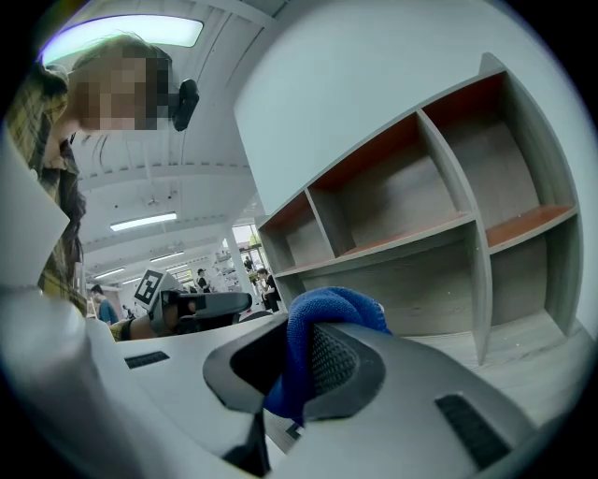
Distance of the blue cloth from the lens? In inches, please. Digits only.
3
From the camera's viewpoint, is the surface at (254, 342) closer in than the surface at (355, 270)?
yes
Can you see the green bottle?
no
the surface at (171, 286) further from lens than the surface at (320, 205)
no
